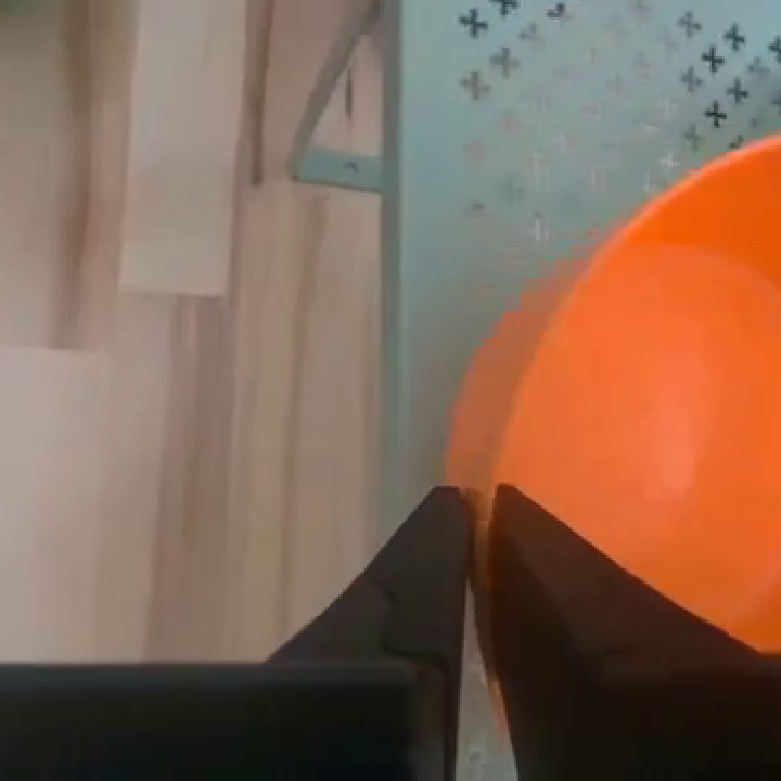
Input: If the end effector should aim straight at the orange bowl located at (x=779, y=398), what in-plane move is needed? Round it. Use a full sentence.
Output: Along its own axes, the gripper should go toward the orange bowl by 0.06m right and 0.01m up.
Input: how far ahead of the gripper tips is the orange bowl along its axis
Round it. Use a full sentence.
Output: Moving straight along its axis, the tool tip reaches the level of the orange bowl after 0.04m.
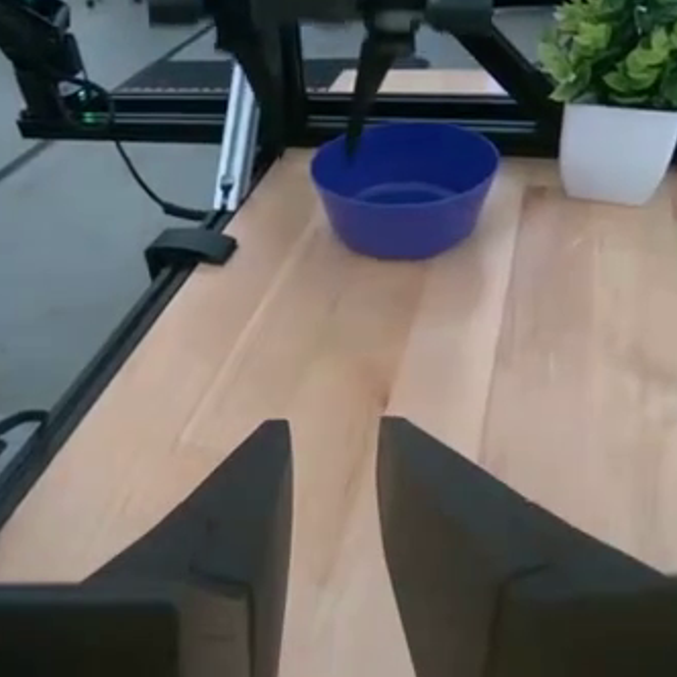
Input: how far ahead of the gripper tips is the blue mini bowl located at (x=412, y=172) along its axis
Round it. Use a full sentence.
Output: Moving straight along its axis, the tool tip reaches the level of the blue mini bowl after 0.38m.
